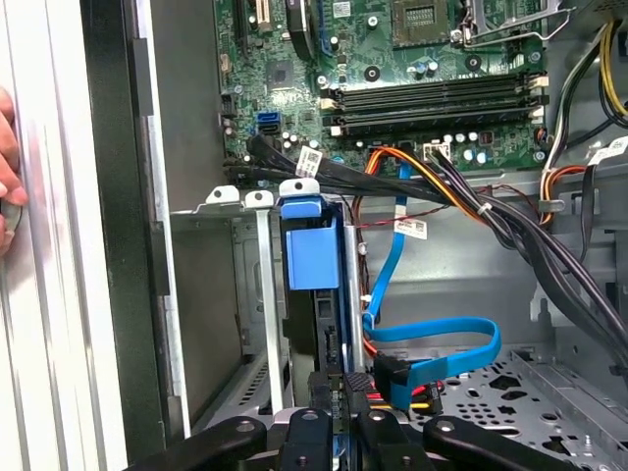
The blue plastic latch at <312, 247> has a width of 2 centimeters.
